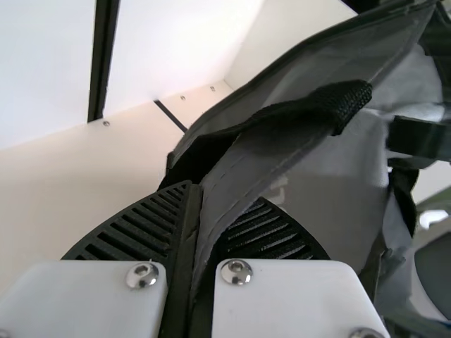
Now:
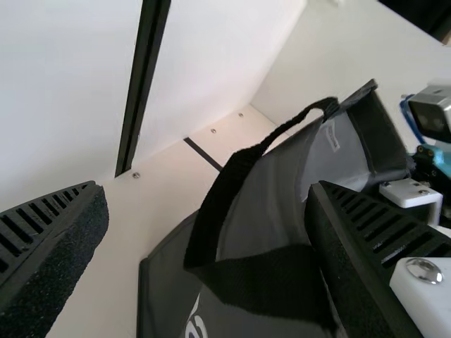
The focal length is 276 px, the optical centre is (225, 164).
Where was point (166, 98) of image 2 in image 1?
[130, 58]
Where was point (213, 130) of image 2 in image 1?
[182, 97]
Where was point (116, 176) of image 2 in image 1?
[88, 121]
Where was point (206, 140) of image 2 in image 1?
[175, 105]
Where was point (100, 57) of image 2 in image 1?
[64, 11]
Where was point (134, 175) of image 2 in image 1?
[104, 123]
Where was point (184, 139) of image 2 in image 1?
[155, 101]
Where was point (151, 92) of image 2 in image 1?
[115, 50]
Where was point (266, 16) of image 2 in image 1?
out of view
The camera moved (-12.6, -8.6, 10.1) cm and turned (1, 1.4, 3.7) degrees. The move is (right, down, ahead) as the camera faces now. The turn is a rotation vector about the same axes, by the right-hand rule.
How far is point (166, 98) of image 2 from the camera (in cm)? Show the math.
In image 1: (130, 58)
Lens distortion: small
Without the rotation = (130, 58) rotated by (-1, -1.4, -3.7) degrees = (116, 69)
Shift in x = 116 - 166 = -50 px
Pixels from centre = 116 - 225 = -109 px
Depth = (focal length * move right - pixels from centre * move ahead) / shift = (276 * (-12.6) - (-109) * 10.1) / (-50) = (-3477.6 - (-1100.9)) / (-50) = -2376.7 / (-50) = 47.5 cm
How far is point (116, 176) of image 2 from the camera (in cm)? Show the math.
In image 1: (88, 121)
Lens distortion: small
Without the rotation = (88, 121) rotated by (-1, -1.4, -3.7) degrees = (77, 135)
Shift in y = 135 - 176 = -41 px
Pixels from centre = 135 - 164 = -29 px
Depth = (focal length * move down - pixels from centre * move ahead) / shift = (276 * (-8.6) - (-29) * 10.1) / (-41) = (-2373.6 - (-292.9)) / (-41) = -2080.7 / (-41) = 50.7 cm
